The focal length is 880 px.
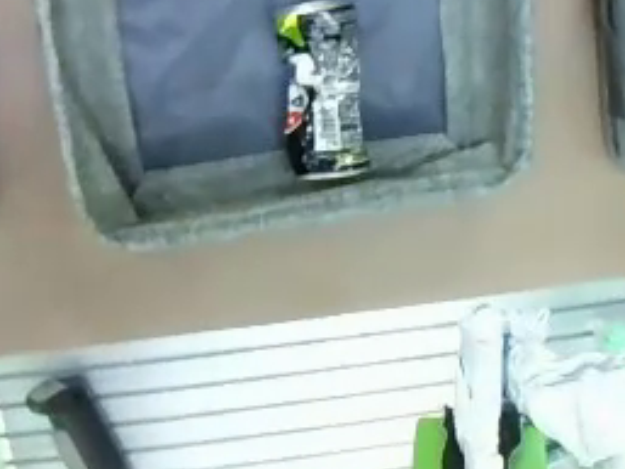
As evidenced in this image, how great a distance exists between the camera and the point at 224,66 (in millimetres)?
578

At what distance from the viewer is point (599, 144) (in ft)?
2.060

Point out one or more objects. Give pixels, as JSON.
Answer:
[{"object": "wad", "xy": [601, 416]}]

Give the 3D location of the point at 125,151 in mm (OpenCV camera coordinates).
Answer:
(-125, -55, 578)

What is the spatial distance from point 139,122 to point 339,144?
0.449 feet

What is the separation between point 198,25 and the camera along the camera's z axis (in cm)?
56.8

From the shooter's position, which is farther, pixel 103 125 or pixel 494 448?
pixel 103 125

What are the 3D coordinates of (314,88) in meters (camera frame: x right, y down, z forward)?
(0.001, -0.091, 0.548)

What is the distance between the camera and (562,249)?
2.130 feet

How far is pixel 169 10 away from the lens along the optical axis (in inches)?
22.13

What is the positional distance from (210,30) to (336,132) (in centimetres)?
11.1

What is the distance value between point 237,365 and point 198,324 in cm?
17.7

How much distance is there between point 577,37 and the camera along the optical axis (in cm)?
60.2

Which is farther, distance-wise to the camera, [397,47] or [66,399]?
[66,399]

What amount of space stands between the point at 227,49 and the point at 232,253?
5.66 inches

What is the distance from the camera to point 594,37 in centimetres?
60.4

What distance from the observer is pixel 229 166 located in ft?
1.963
